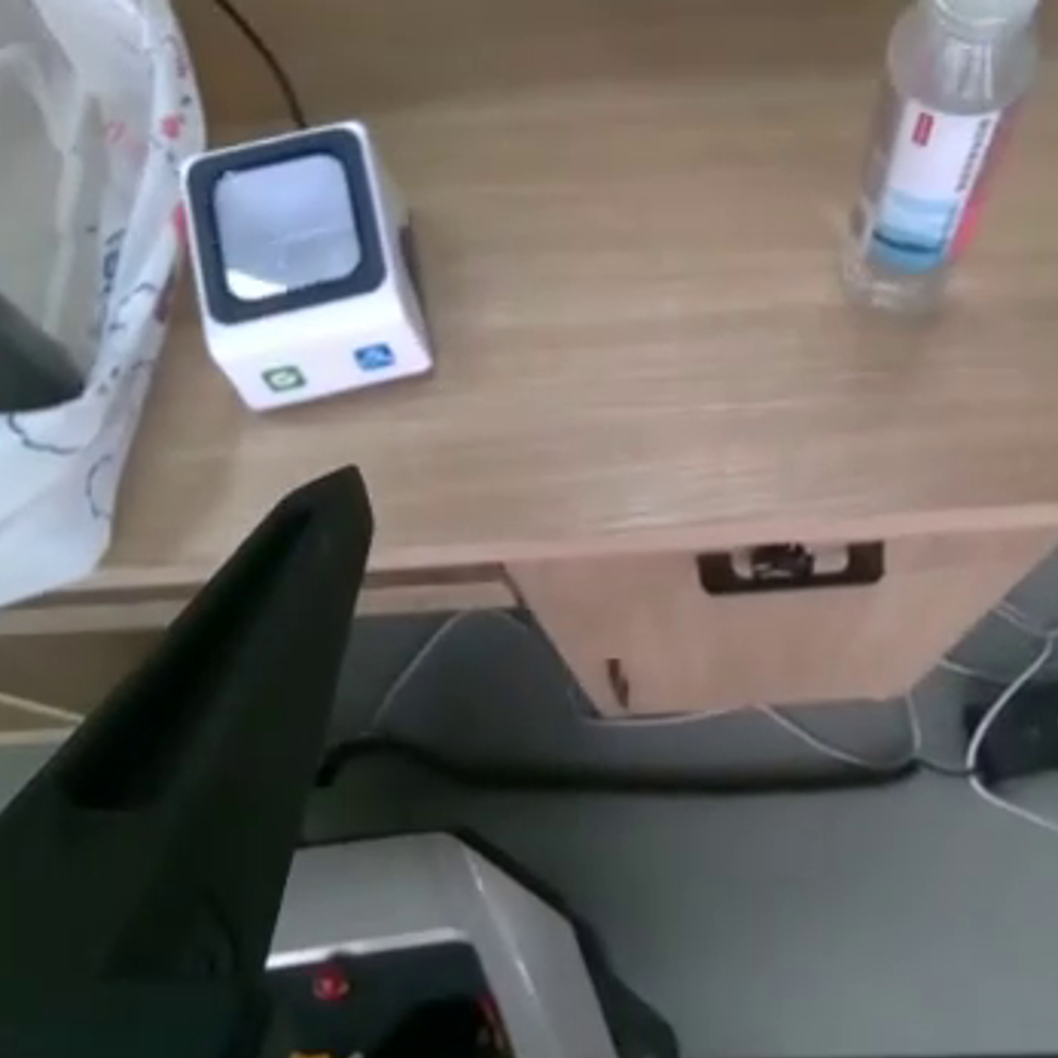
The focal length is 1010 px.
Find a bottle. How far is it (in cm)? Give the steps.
Location: (931, 187)
Edge pixels: (872, 136), (994, 163)
Size in the image = sqrt((994 - 872)^2 + (163 - 136)^2) = 125 px
Real size: about 5.0 cm
Distance = focal length * real size / size in the image = 1010 * 5.0 / 125 = 40.4 cm
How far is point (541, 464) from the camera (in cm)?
50.0
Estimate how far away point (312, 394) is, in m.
0.50
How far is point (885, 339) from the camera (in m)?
0.52
